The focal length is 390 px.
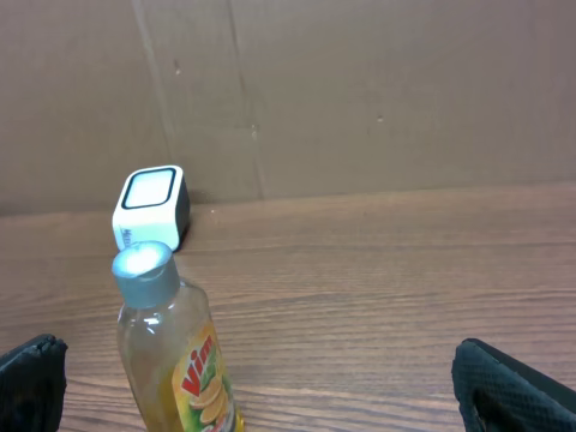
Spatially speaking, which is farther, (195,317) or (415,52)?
(415,52)

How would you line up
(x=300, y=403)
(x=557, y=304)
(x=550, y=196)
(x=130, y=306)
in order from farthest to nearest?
(x=550, y=196) > (x=557, y=304) > (x=300, y=403) > (x=130, y=306)

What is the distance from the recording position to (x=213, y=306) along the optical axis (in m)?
0.414

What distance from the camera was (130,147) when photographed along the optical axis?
0.657 m

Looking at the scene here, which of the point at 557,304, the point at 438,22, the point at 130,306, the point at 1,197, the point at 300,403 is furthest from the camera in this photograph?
the point at 1,197

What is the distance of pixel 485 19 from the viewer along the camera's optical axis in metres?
0.497

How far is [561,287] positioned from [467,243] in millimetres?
105

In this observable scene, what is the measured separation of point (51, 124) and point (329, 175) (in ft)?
1.627

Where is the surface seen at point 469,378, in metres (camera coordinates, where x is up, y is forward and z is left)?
(-0.037, 0.090, -0.041)

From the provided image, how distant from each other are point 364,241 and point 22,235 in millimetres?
587

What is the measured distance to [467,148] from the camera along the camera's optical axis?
576 millimetres

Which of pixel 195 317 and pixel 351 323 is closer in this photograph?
pixel 195 317

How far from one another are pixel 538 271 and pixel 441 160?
234mm

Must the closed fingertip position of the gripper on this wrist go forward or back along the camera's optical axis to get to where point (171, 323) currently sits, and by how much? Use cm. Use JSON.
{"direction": "forward", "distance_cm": 11.5}

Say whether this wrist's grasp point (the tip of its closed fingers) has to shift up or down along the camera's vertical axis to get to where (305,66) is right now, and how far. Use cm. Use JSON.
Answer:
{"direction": "up", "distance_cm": 24.7}

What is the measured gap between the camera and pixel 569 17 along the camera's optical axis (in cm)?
48.5

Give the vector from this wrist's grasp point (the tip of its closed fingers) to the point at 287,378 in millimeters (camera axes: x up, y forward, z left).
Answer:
(-98, 224, -4)

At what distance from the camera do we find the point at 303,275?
1.466 ft

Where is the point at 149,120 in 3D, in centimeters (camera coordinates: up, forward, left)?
(15.7, 62.8, 22.9)

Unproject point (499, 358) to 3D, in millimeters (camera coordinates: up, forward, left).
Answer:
(-29, 82, -43)

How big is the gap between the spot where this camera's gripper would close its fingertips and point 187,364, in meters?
0.140

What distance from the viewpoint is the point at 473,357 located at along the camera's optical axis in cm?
8.9

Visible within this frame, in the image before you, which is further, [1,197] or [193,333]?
[1,197]

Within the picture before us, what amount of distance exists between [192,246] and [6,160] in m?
0.474

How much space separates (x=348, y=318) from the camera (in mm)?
374

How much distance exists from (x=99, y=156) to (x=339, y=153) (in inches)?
16.64

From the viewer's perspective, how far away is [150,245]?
8.19 inches
